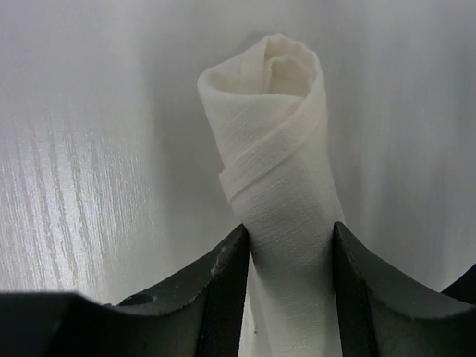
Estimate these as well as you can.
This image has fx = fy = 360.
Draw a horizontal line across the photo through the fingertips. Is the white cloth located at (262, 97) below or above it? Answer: Above
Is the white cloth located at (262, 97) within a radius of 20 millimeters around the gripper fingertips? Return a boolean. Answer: False
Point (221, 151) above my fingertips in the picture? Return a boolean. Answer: True
